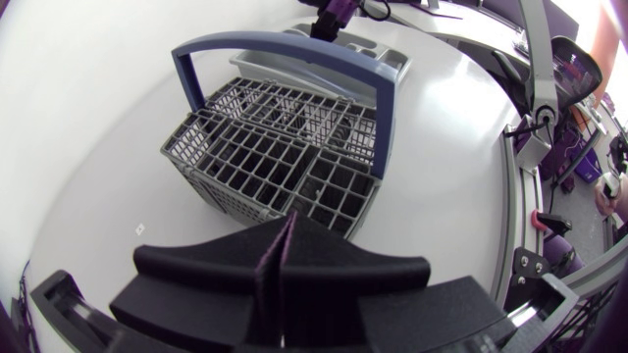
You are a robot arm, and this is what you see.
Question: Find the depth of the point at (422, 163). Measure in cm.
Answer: 32.1 cm

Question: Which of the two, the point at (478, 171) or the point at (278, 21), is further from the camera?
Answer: the point at (278, 21)

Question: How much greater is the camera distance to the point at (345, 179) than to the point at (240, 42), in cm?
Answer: 3.8 cm

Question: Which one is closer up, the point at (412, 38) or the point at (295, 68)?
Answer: the point at (295, 68)

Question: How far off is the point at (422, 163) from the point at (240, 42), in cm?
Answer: 31.1 cm

